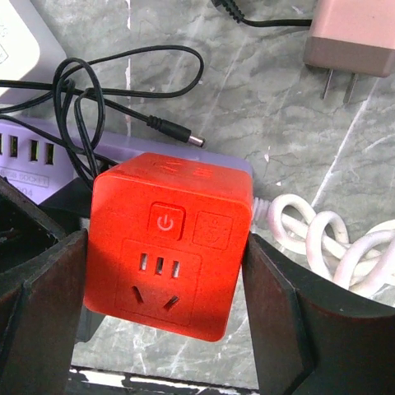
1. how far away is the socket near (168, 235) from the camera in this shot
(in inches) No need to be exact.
The depth is 5 inches.
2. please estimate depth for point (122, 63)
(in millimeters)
210 millimeters.
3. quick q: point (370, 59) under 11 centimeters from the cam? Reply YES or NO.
NO
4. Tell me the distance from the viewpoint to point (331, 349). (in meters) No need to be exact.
It's 0.06 meters away.
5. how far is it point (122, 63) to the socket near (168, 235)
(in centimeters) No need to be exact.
Somewhere around 13 centimeters.
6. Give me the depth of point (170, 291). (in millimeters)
135 millimeters or so.
